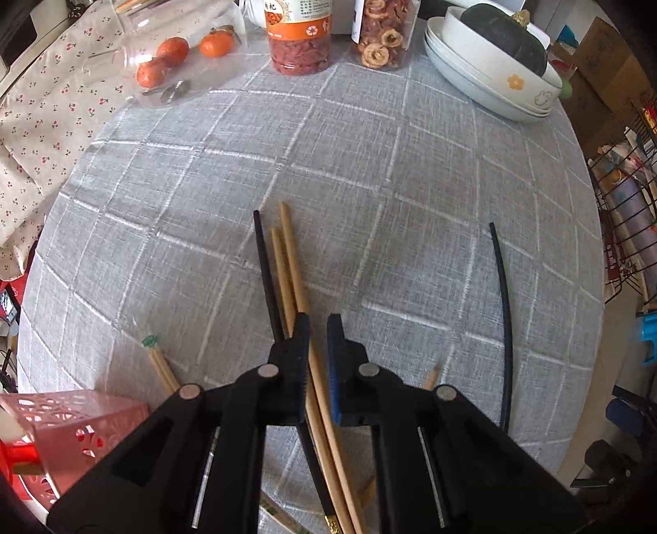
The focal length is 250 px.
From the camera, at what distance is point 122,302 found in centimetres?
13.4

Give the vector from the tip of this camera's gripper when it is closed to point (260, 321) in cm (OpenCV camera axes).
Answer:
(-3.1, 0.0, 0.3)

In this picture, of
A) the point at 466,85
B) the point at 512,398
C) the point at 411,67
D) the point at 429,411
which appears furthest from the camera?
the point at 411,67

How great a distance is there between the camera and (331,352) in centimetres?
8.7

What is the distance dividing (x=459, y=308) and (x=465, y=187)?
8.8 cm

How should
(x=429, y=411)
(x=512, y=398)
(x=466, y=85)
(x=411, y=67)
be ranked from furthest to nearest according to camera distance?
(x=411, y=67), (x=466, y=85), (x=512, y=398), (x=429, y=411)

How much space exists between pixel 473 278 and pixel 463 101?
0.181m

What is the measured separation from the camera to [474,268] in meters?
0.142

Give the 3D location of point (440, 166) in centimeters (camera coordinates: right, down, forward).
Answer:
(9.0, -6.7, 16.1)

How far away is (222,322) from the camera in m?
0.133

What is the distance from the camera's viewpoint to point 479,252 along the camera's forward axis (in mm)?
145

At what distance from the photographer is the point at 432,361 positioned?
0.128 metres

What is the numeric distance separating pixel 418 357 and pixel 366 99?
0.644ft

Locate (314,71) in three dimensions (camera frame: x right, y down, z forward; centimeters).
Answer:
(-0.3, -17.2, 18.5)

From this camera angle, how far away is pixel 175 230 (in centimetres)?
14.7

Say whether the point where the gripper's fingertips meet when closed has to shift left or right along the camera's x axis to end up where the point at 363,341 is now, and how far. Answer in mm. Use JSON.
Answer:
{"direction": "right", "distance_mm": 26}

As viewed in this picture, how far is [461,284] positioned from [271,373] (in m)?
0.126

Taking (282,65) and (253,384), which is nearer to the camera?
(253,384)

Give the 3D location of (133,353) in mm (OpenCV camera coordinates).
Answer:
(-121, 62, 126)

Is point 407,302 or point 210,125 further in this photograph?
point 210,125

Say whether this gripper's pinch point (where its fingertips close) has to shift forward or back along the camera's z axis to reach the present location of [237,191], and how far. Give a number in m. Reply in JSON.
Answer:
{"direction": "forward", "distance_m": 0.024}

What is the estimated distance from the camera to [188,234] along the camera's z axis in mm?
147

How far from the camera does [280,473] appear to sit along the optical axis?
0.359 feet

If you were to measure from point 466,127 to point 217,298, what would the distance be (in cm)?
24.0

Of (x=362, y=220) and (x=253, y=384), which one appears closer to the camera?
(x=253, y=384)

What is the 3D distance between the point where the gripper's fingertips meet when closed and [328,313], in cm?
1.0

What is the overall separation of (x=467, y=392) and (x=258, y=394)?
5.22 inches
